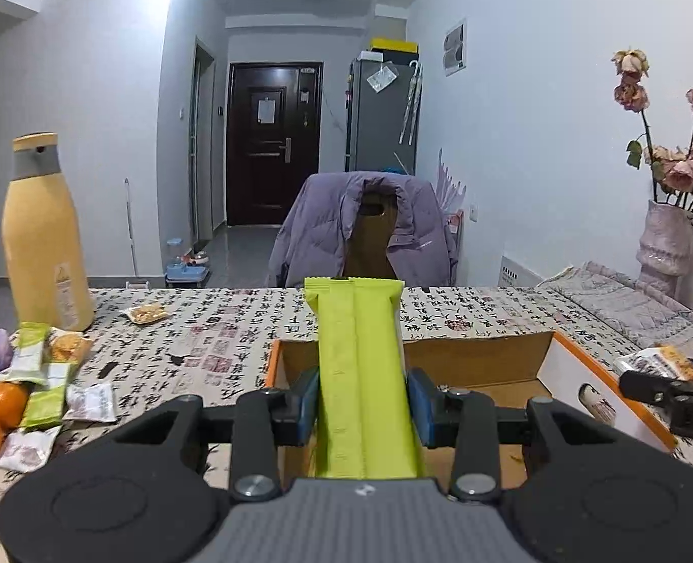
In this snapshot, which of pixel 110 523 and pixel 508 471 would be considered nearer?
pixel 110 523

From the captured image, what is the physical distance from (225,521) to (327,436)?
0.232ft

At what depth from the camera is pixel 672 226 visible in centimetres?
56.8

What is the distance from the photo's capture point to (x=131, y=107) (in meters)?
2.19

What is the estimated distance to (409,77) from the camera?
278.5 centimetres

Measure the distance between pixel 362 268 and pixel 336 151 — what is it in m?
3.67

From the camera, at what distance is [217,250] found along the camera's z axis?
356.1 cm

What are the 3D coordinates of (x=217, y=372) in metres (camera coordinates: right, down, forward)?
(-0.159, 0.111, 0.438)

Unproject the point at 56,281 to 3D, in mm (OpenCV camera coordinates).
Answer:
(-429, 0, 439)

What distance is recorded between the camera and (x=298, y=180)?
4.65 metres

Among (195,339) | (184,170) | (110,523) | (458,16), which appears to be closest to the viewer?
(110,523)

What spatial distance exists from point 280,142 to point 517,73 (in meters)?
3.56

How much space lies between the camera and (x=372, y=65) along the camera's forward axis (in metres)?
2.74

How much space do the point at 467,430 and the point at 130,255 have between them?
298.1 centimetres

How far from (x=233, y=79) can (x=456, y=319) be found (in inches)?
182.53

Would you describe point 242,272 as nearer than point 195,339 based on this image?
No

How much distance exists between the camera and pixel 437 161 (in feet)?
8.21

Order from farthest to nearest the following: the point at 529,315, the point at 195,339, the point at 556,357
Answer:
the point at 529,315
the point at 195,339
the point at 556,357

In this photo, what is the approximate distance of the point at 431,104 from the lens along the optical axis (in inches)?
102.19

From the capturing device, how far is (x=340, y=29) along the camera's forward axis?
12.896 ft

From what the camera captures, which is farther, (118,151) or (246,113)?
(246,113)

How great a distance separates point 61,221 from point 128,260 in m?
2.45

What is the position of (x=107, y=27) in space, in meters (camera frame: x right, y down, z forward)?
(-1.821, -1.886, 1.919)
